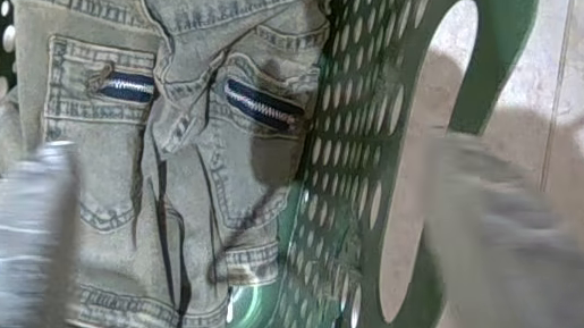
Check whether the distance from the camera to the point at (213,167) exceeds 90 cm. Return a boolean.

false

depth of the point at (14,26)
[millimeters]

Around 471 mm.

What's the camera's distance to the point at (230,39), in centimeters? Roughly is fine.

Around 46 cm.

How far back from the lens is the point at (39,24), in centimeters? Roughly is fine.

47 cm or so.

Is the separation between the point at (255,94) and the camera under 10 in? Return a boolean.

false

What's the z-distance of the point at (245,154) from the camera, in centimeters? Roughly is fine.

Around 51 cm.

